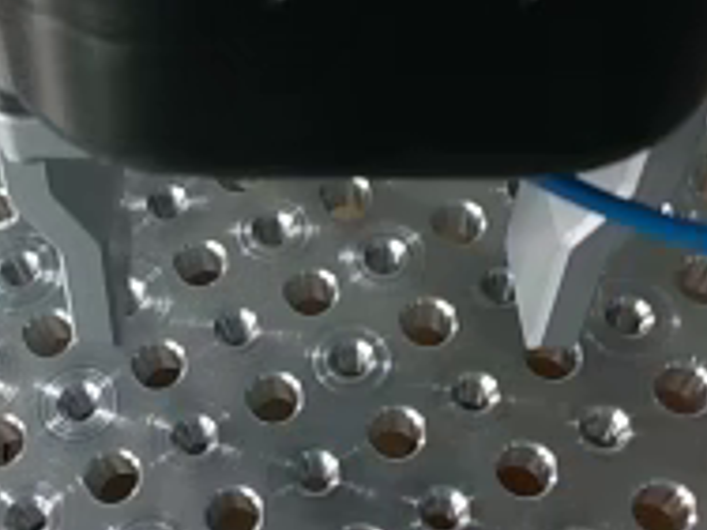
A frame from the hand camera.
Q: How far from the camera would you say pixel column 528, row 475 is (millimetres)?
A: 184 mm.
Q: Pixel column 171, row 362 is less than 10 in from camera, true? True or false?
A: true
